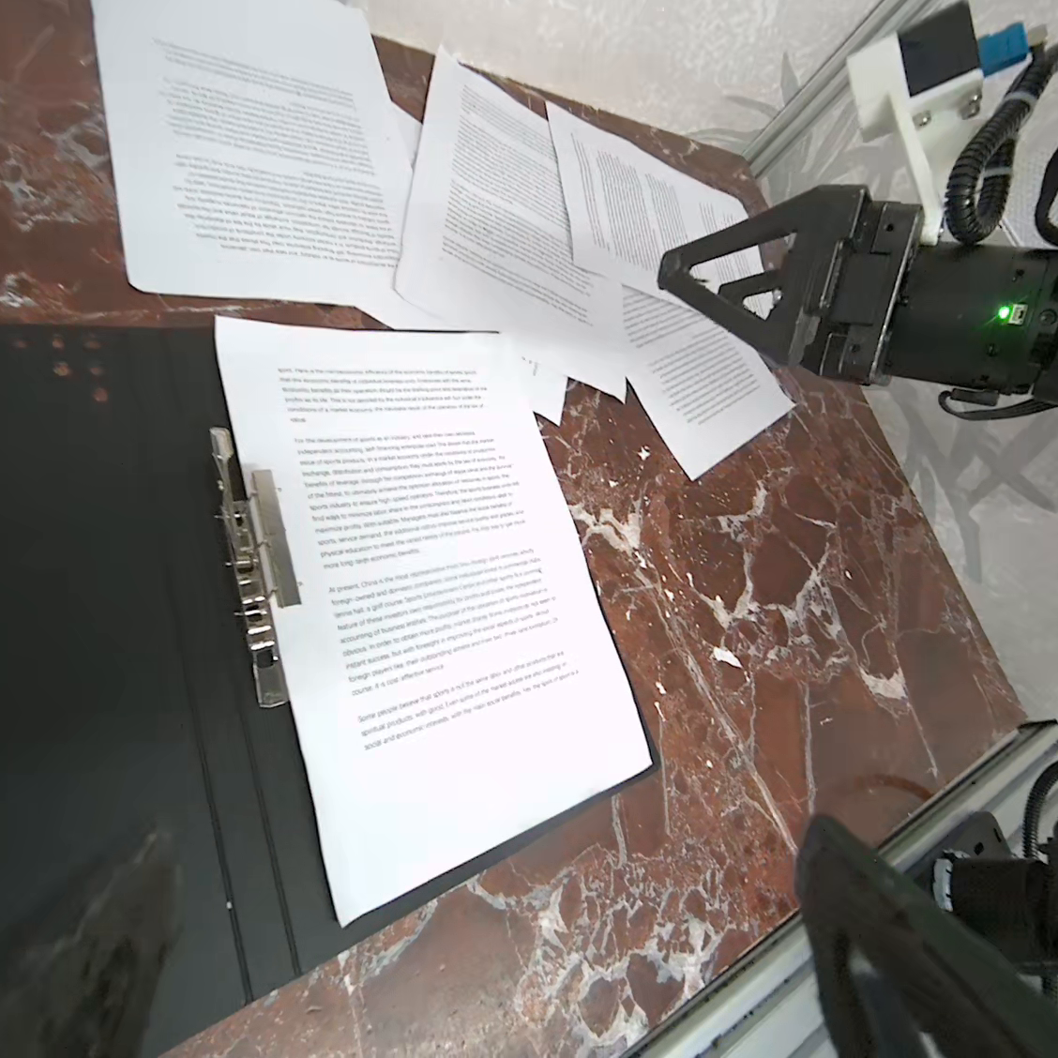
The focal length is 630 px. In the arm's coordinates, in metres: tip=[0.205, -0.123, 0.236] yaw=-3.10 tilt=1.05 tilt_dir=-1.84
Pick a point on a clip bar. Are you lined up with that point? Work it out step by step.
Clip bar: pixel (255, 558)
Spot straight below the gripper: (226, 865)
Gap right in the picture ≈ -0.010 m (as if seen from straight overhead; perspective puts the point's pixel right of the landing spot)
Gap up in the picture ≈ 0.129 m
Picture right, in the arm's axes = (cos(yaw), sin(yaw)) = (cos(-3.10), sin(-3.10)) = (-0.999, -0.042)
Picture up, in the arm's axes = (-sin(yaw), cos(yaw)) = (0.042, -0.999)
Move = gap right * picture right + gap up * picture up = -0.010 * (-0.999, -0.042) + 0.129 * (0.042, -0.999) = (0.015, -0.128) m
New position = tip + move = (0.205, -0.123) + (0.015, -0.128) = (0.220, -0.251) m
Length of the move = sqrt(0.015^2 + (-0.128)^2) = 0.129 m
Lined up (within 0.02 m)? 0.129 >= 0.02, so no
